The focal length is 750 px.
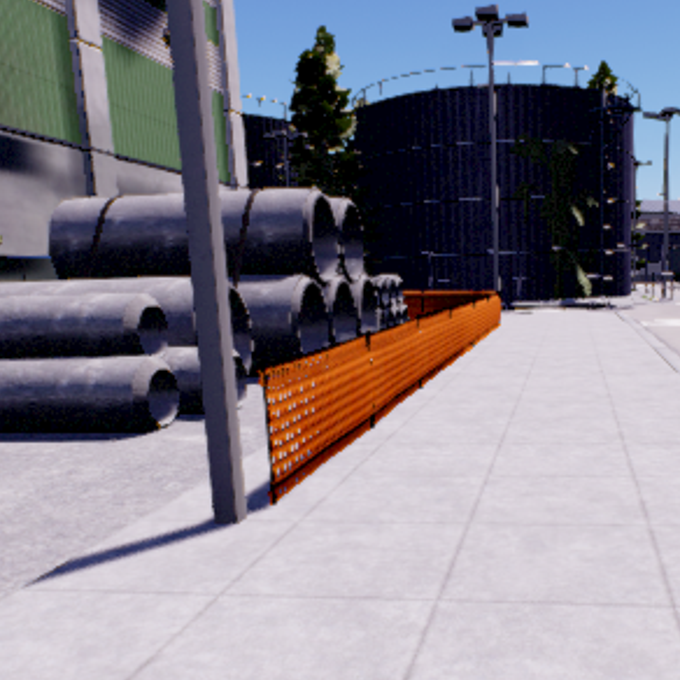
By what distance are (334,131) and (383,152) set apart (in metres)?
3.26

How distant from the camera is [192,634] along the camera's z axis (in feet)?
12.6

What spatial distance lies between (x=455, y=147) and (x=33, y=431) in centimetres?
3652

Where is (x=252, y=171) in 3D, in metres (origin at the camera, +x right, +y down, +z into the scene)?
(-5.06, -10.65, 50.58)

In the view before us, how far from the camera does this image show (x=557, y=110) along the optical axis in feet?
139

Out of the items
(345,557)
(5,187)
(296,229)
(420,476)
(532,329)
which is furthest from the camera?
(532,329)

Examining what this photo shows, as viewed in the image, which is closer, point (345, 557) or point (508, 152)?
point (345, 557)

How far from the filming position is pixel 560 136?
42.4m

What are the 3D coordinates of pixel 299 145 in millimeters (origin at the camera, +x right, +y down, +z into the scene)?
(-1942, -11315, 46101)

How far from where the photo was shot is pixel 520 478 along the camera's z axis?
613 centimetres

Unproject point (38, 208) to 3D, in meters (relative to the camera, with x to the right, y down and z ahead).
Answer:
(-6.37, -2.80, 18.12)

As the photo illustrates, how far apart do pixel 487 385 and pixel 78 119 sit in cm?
1304

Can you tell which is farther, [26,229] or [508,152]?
[508,152]

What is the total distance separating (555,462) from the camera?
657 cm

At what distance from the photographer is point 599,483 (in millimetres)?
5806

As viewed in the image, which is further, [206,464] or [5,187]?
[5,187]

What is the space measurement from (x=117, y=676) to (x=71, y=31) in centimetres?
1883

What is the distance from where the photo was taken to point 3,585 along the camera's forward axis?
518cm

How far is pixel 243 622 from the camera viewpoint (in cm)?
392

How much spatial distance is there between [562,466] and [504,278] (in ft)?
124

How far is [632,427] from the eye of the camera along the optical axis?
778cm

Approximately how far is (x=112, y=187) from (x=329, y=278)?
702 cm

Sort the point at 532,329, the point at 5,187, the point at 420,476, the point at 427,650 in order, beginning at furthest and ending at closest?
the point at 532,329 > the point at 5,187 > the point at 420,476 > the point at 427,650
